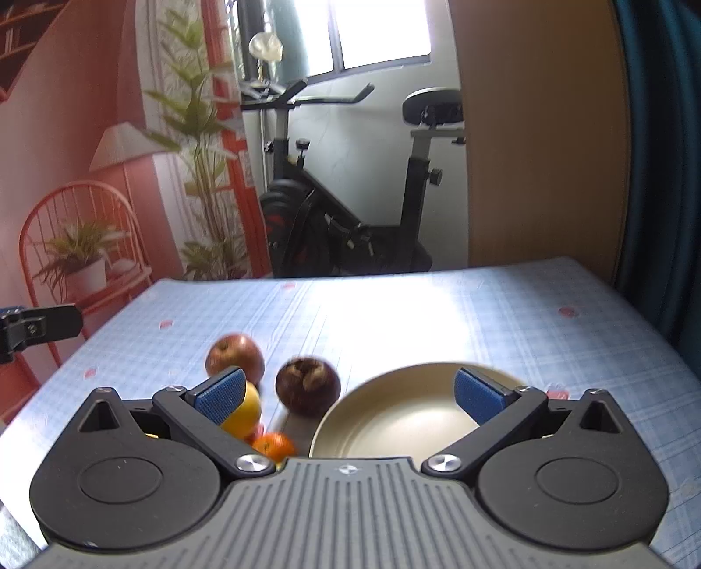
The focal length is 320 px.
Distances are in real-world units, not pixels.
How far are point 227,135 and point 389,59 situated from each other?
75.0 cm

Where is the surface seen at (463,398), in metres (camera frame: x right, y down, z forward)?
(0.045, 0.042, 0.115)

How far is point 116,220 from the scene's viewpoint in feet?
2.505

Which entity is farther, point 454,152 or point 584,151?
point 454,152

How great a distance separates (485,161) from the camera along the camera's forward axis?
0.525 metres

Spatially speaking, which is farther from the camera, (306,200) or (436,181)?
(306,200)

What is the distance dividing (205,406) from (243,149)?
3.798 feet

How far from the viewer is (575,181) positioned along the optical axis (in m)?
0.451

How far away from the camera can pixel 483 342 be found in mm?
340

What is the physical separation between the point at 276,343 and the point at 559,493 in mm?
383

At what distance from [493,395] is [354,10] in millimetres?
1618

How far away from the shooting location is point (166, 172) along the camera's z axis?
0.860m

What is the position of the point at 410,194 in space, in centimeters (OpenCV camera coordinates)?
(19.9, -28.1, 94.9)

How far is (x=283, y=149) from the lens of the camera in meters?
1.135

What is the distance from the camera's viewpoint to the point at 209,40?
823mm

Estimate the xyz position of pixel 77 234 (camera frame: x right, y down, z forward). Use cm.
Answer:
(-71.9, -14.7, 66.9)

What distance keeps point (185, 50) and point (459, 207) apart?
1103 millimetres

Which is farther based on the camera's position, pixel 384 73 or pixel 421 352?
pixel 384 73

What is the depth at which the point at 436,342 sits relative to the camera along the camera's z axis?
1.174ft

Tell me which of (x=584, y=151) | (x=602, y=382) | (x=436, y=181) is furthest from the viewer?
(x=436, y=181)

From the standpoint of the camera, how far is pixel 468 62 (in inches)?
17.67

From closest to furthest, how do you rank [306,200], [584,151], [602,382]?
[602,382]
[584,151]
[306,200]

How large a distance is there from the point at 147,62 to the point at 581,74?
3.592 feet
